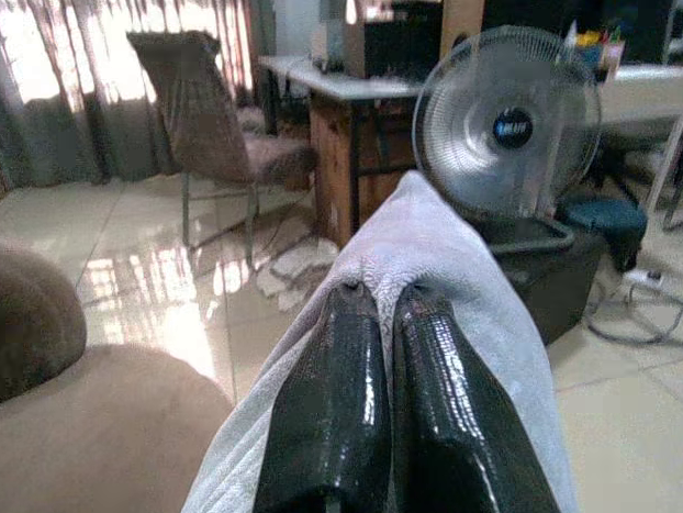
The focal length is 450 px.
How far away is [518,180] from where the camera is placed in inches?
42.52

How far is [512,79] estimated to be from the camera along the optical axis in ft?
3.388

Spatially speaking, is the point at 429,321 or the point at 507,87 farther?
the point at 507,87

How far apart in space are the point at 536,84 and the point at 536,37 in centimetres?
10.0

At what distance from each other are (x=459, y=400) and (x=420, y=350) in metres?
0.010

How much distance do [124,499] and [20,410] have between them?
271mm

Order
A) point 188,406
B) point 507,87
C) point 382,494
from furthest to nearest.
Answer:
point 507,87 > point 188,406 > point 382,494

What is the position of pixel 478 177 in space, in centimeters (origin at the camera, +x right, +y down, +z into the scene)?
(32.7, -18.9, 107.6)

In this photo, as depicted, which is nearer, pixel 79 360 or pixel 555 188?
pixel 79 360

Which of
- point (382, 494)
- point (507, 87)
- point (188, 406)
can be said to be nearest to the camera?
point (382, 494)

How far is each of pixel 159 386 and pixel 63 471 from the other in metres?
0.165

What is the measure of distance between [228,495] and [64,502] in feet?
1.844

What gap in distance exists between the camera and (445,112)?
105.2 cm

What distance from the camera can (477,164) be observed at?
1.070 metres

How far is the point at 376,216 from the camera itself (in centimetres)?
15.9

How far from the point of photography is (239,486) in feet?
0.301

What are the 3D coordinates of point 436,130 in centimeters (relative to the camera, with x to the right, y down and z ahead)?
(22.4, -29.8, 106.1)

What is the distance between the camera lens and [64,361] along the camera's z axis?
2.390 feet

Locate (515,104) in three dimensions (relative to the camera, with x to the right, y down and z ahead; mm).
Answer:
(401, -349, 1033)

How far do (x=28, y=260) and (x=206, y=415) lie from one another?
373mm

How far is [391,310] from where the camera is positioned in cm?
8.5

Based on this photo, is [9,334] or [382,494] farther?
[9,334]

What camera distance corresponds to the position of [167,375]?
71.4 cm
